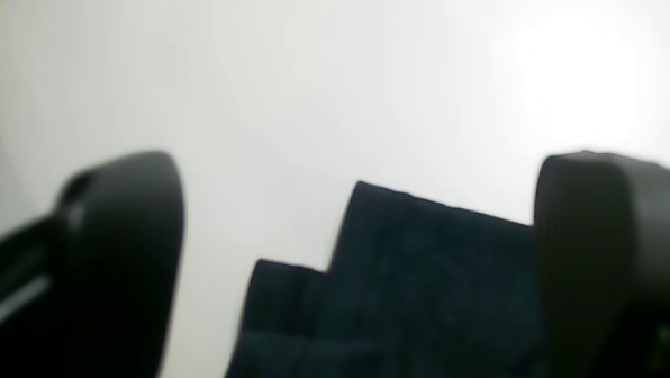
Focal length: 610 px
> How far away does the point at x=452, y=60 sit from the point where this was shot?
approximately 24.6 centimetres
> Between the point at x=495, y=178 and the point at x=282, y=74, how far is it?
approximately 10.0 centimetres
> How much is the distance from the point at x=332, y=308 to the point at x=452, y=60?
approximately 10.9 centimetres
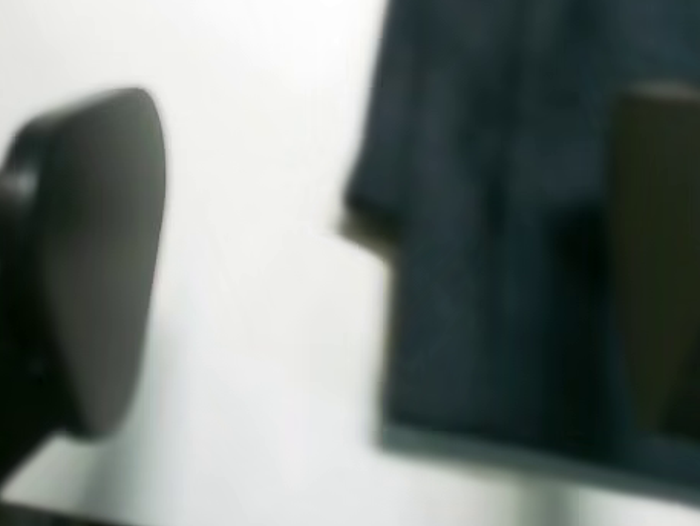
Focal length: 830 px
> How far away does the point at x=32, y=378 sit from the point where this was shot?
approximately 8.7 centimetres
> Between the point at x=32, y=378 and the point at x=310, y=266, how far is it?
approximately 7.6 centimetres
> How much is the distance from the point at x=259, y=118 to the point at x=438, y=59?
approximately 3.6 centimetres
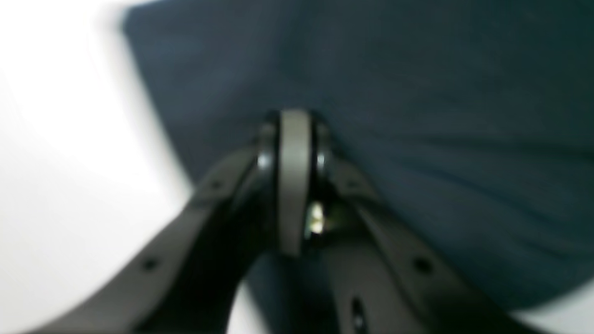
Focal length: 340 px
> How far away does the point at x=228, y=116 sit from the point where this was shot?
approximately 15.1 centimetres
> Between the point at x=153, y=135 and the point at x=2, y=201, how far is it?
approximately 8.4 centimetres
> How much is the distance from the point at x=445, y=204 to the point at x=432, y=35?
approximately 6.9 centimetres
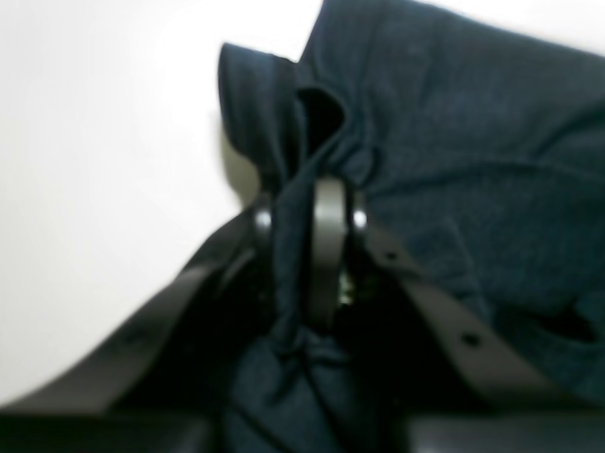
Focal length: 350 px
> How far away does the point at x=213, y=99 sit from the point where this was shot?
approximately 13.5 centimetres
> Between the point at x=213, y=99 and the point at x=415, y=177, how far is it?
approximately 8.1 centimetres
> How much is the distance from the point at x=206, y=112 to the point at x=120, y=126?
approximately 3.4 centimetres
